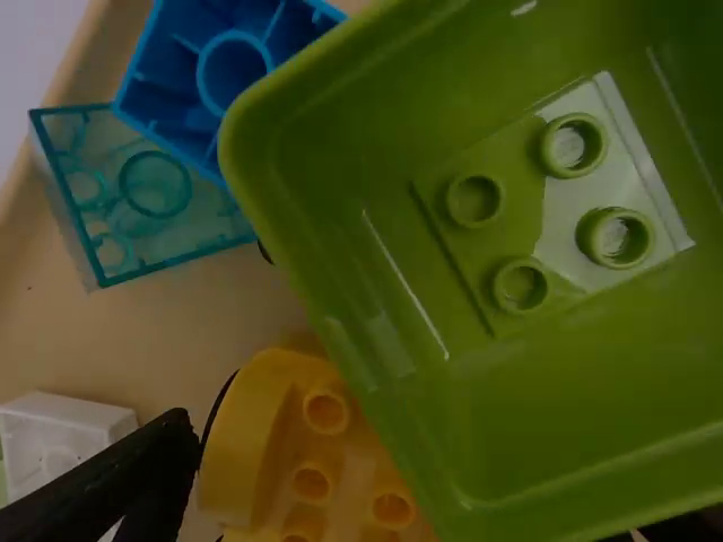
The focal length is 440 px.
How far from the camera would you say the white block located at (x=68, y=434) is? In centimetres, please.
10.8
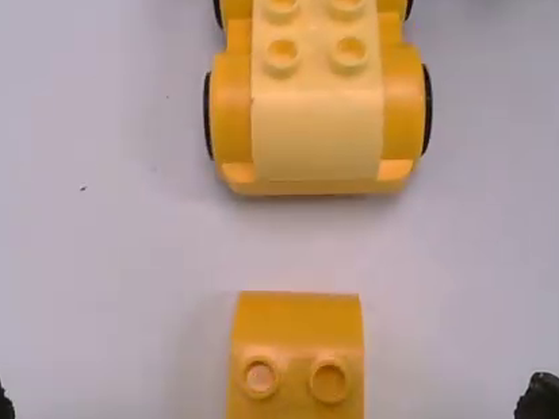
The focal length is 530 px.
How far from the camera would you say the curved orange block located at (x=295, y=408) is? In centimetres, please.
11.7
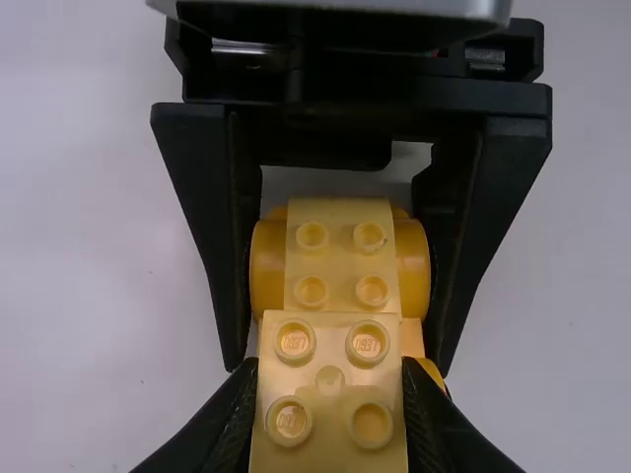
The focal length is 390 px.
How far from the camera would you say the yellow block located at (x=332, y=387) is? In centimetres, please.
8.6
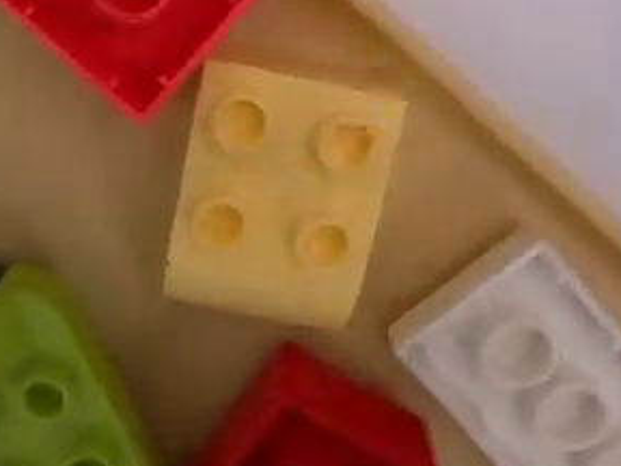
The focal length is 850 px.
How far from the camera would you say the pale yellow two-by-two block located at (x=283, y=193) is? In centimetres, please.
13.2
